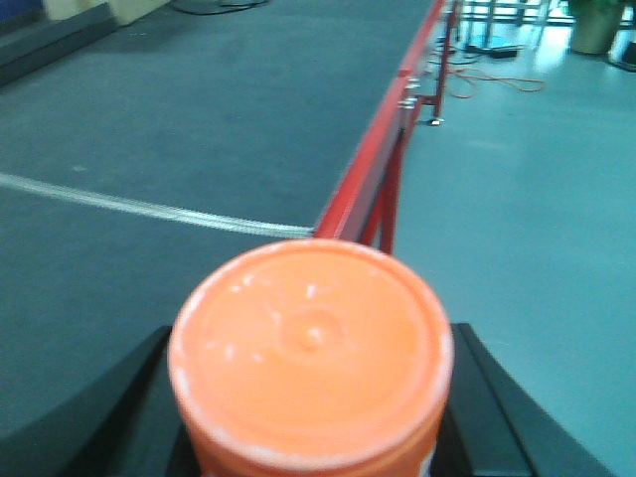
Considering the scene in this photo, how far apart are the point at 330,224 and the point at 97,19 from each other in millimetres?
1119

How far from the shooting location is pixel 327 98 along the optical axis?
102.0cm

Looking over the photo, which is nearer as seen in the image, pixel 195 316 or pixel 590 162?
pixel 195 316

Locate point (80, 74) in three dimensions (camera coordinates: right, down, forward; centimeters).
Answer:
(-53.2, -33.5, 116.4)

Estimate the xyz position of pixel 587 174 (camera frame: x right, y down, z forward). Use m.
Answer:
(1.168, -0.170, 2.039)

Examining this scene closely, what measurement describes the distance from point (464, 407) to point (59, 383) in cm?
43.6

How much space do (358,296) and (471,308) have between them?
1536 millimetres

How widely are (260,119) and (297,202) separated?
30.7 cm

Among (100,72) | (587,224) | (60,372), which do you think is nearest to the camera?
(60,372)

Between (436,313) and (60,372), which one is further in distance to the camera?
(60,372)

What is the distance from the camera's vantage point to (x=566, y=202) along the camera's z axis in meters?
1.904

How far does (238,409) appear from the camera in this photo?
3.07 inches

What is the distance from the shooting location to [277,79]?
1.106 meters

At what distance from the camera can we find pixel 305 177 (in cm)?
75.8

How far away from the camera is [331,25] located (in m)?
1.416

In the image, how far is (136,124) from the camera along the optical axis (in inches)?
36.97

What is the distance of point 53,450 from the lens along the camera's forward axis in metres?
0.072

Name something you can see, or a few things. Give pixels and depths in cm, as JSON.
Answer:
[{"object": "orange container", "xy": [310, 348], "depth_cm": 8.7}]
